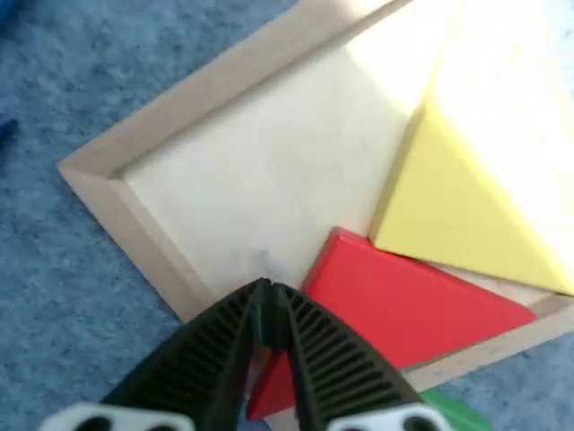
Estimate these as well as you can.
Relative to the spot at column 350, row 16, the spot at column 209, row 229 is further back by 2 cm.
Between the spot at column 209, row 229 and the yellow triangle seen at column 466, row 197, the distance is 7 cm.
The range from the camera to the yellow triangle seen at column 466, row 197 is 11 cm.
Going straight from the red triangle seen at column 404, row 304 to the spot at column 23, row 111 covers 12 cm.
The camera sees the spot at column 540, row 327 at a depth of 12 cm.
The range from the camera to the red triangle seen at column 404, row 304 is 12 cm.
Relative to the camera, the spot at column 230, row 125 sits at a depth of 11 cm.
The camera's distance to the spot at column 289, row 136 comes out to 11 cm.
